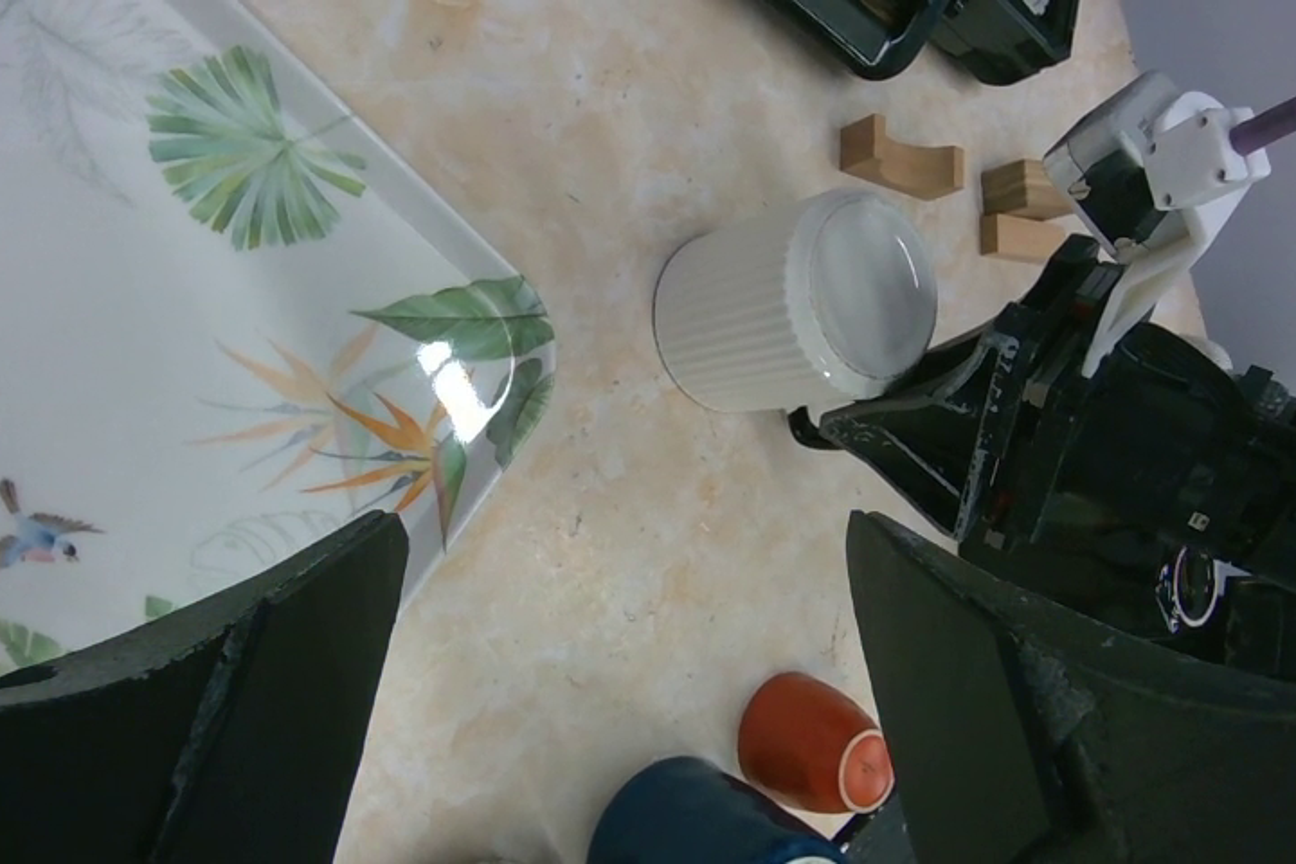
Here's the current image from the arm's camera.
Query: How much distance separates the camera from the small orange cup located at (814, 756)? (in inches) A rough figure will do.
Result: 14
Query: Determine whether the white ribbed mug located at (798, 296) is narrower than 5.1 inches. Answer yes or no.
Result: Yes.
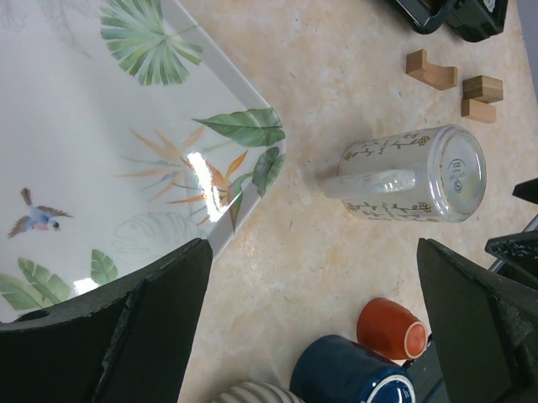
Query: How much distance separates the camera from the white mug located at (412, 174)? (in inches) A rough figure will do.
Result: 12
Query: Determine whether the white mug located at (412, 174) is narrower than 1 inch. Answer yes or no.
Result: No.
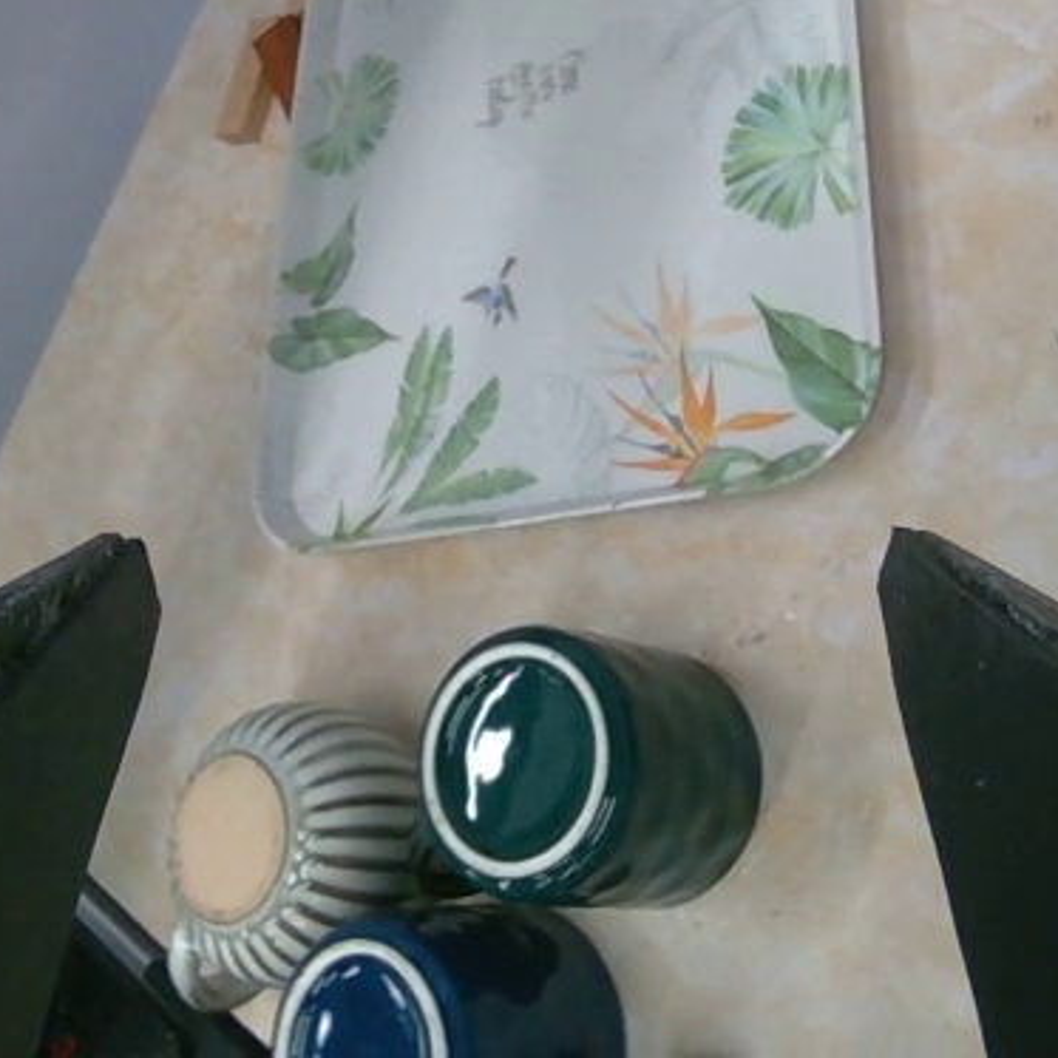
Query: How much distance separates the camera from the leaf-printed tray located at (577, 321)? (in inches) A rough figure will do.
Result: 20
Query: Determine whether the dark teal mug located at (594, 761) is narrower than 8 inches. Answer yes or no.
Result: Yes.
